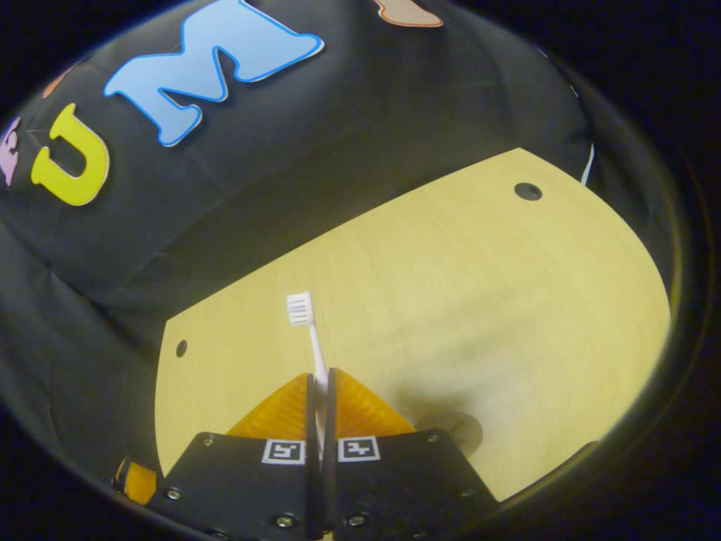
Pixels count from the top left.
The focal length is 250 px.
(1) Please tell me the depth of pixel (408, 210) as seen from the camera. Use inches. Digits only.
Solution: 18.3
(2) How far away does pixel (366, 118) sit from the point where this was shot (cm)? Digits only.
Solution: 35.7
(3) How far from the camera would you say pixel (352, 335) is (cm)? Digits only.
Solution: 34.8
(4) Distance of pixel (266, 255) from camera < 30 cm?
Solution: No
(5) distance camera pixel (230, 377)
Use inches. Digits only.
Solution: 15.3
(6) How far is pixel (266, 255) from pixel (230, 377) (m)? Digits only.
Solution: 0.337
